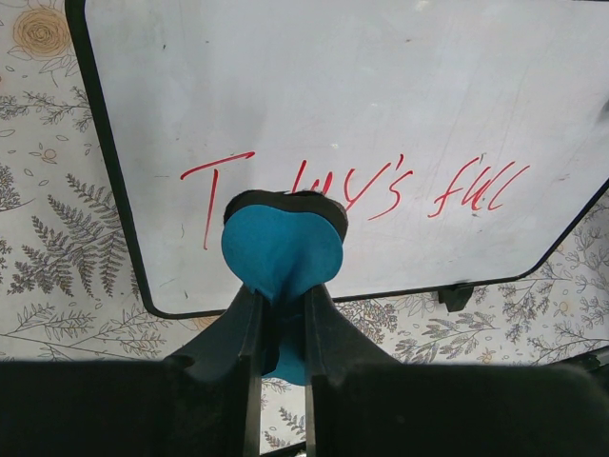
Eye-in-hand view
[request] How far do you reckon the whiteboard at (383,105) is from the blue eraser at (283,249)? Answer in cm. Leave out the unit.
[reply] 10.1
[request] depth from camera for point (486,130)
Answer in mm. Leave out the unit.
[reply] 211
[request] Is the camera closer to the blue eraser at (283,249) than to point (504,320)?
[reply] yes
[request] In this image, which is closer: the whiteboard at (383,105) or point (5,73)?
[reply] whiteboard at (383,105)
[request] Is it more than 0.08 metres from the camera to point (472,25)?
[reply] yes
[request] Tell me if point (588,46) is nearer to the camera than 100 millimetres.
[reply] no
